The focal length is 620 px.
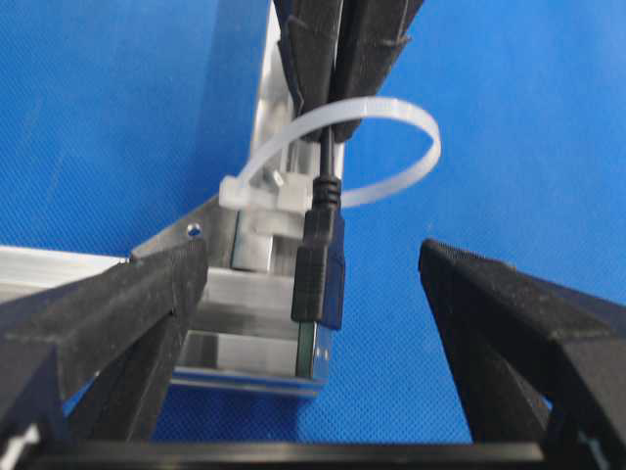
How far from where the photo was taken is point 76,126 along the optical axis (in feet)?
0.71

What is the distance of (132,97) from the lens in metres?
0.22

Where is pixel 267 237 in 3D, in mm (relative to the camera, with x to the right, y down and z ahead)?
(-10, 2, 176)

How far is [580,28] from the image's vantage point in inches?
10.23

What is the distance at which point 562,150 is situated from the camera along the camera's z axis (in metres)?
0.23

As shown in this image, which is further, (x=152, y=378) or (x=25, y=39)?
(x=25, y=39)

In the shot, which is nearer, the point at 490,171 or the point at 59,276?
the point at 59,276

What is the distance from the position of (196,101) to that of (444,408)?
135mm

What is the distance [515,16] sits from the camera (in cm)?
25.9

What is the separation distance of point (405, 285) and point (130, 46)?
5.30 inches

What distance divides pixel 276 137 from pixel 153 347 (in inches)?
2.15

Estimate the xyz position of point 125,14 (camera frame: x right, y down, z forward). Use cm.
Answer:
(-6.8, -8.3, 23.9)

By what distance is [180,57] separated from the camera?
0.766 ft

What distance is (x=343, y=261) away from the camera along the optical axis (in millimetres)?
162

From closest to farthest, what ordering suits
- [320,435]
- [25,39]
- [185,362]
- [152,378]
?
1. [152,378]
2. [185,362]
3. [320,435]
4. [25,39]

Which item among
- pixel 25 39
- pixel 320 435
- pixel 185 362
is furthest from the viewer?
pixel 25 39

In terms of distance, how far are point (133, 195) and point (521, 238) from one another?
0.13 meters

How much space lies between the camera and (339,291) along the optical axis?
14.9cm

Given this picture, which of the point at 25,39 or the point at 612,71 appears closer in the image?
the point at 25,39

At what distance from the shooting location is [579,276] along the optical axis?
21.2 cm

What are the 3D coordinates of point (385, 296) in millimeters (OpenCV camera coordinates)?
(27, 21, 203)

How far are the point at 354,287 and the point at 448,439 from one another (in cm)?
5.4

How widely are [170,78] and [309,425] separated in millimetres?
132
